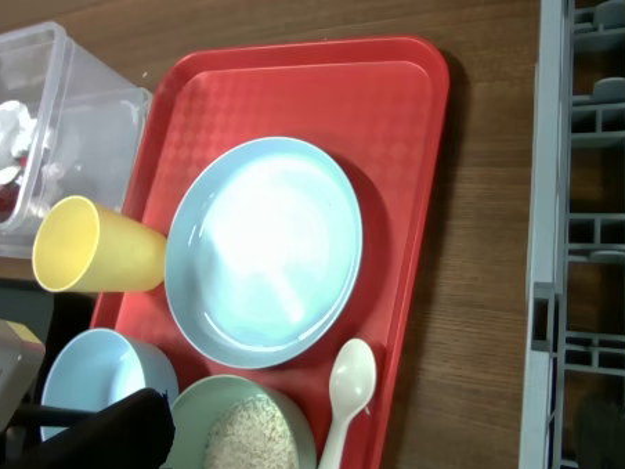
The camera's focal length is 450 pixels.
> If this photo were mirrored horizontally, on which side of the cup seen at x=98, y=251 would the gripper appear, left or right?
Left.
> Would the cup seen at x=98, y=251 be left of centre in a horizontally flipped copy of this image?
No.
